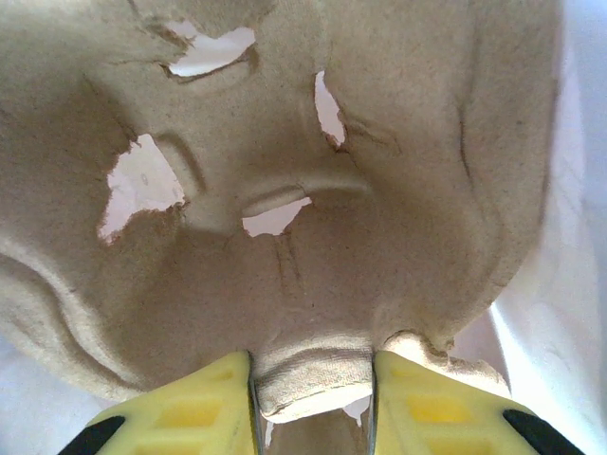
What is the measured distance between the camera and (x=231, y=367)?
82mm

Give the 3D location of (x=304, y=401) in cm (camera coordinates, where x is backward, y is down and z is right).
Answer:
(-6.2, 2.9, 0.0)

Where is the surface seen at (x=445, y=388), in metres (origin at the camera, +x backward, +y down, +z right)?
(-0.071, 0.031, 0.027)

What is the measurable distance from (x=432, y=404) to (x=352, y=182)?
5.4 cm

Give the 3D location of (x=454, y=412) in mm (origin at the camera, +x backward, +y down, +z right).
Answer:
(-68, 34, 28)

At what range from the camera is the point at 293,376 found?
0.205 feet

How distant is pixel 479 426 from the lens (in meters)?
0.059

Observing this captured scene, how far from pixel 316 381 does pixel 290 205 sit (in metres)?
0.048

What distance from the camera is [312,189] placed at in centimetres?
9.7

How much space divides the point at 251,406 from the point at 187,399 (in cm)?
1.3

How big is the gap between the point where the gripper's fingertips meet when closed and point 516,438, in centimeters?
4.9

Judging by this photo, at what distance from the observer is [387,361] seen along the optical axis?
0.272ft

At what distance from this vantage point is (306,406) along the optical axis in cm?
6.3

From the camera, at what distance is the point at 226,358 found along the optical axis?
8.6cm

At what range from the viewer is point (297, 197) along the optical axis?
0.321 ft

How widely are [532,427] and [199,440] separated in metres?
0.052

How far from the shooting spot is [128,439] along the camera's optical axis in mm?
57
